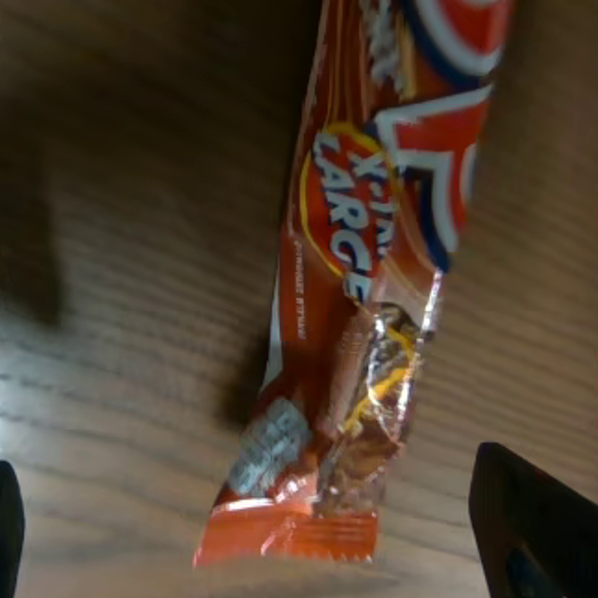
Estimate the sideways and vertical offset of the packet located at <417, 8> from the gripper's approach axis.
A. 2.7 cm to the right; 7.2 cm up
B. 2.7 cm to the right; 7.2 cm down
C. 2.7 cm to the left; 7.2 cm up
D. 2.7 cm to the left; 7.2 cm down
A

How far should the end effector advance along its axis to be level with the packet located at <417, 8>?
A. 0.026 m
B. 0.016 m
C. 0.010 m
A

